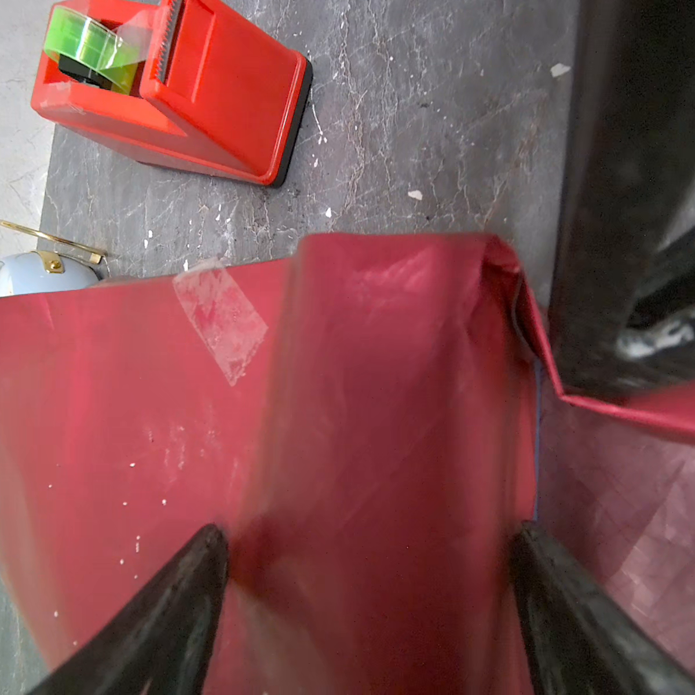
Prompt: Would sliding the red tape dispenser @ (x=176, y=90) a little rightward in the image bring it nearer to the small round clock @ (x=37, y=274)?
1: yes
2: no
Response: 2

Prompt: Seen from the camera, to align the gripper with the small round clock @ (x=37, y=274), should I move the gripper right or left?
1: left
2: right
Response: 1

Prompt: A curtain is raised over the photo from its bottom edge. Which of the small round clock @ (x=37, y=274) or the red tape dispenser @ (x=176, y=90) gets covered first?
1: the small round clock
2: the red tape dispenser
Response: 1

Prompt: If a printed copy of the photo were rotated by 180 degrees twice, where would the paper @ (x=116, y=421) be, left or right?
1: right
2: left
Response: 2

